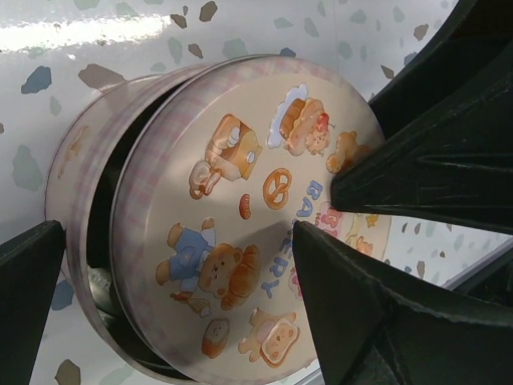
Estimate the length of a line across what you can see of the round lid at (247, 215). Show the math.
True size ≈ 12.3 cm
Opposite edges: (158, 352), (339, 76)
Apparent size = sqrt((339 - 158)^2 + (352 - 76)^2) = 330 px
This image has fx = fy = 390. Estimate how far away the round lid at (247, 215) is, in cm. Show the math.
Depth = focal length * true size / apparent size = 390 * 12.3 / 330 = 14.5 cm
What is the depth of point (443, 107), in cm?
13.7
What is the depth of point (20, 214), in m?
0.179
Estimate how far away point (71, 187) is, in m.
0.140
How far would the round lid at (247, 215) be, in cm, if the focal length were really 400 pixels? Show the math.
Depth = focal length * true size / apparent size = 400 * 12.3 / 330 = 14.9 cm
